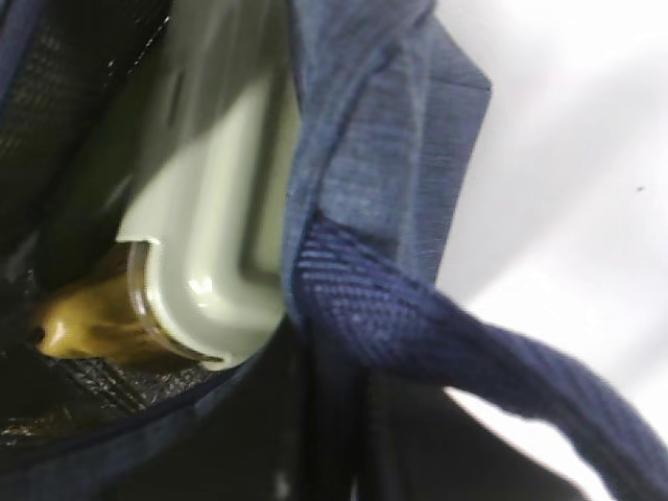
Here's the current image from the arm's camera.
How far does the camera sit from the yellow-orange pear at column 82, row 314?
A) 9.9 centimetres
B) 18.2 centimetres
B) 18.2 centimetres
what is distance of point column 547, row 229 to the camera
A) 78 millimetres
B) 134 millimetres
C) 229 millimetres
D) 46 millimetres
C) 229 millimetres
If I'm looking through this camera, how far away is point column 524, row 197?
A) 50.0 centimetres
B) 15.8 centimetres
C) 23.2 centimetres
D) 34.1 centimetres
C) 23.2 centimetres
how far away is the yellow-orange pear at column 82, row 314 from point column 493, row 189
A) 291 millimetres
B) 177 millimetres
B) 177 millimetres
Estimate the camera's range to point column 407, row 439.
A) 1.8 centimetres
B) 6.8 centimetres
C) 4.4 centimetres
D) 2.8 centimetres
B) 6.8 centimetres
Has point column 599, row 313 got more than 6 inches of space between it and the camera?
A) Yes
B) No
A) Yes
